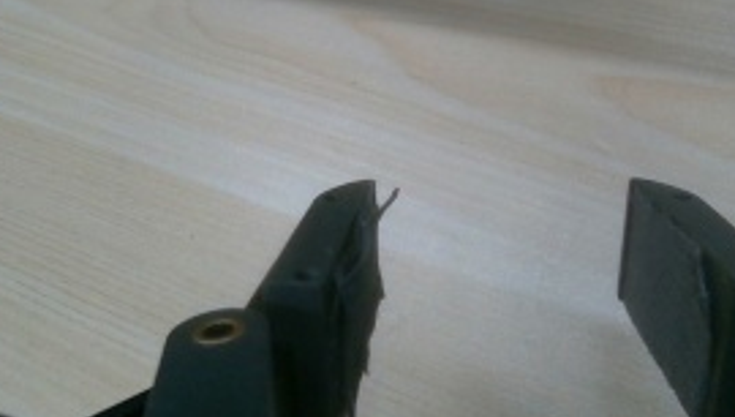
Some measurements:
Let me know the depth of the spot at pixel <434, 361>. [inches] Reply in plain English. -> Depth: 5.5 inches.
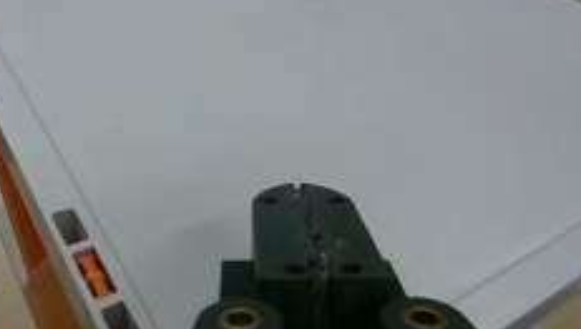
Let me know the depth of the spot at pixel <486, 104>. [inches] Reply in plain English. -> Depth: 6.9 inches.
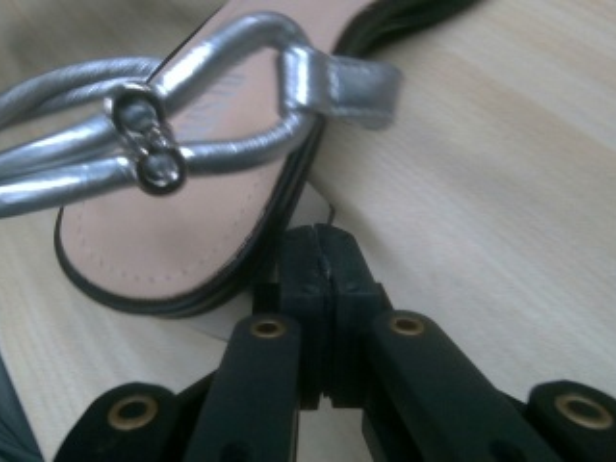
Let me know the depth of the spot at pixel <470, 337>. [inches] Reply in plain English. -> Depth: 4.6 inches.
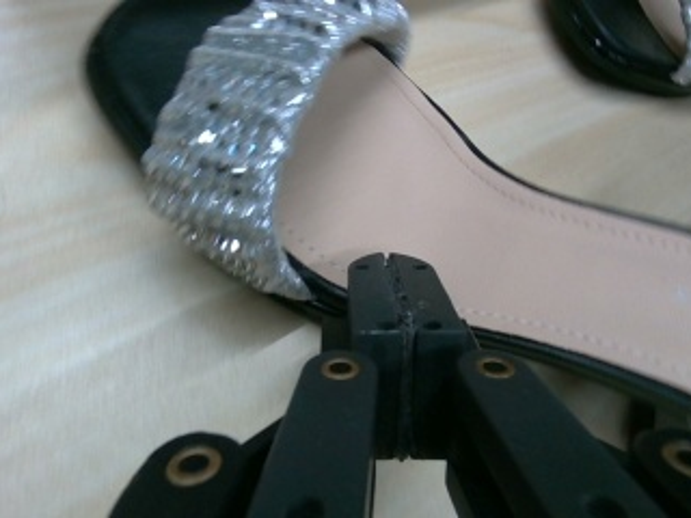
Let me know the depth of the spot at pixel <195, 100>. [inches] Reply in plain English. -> Depth: 3.5 inches.
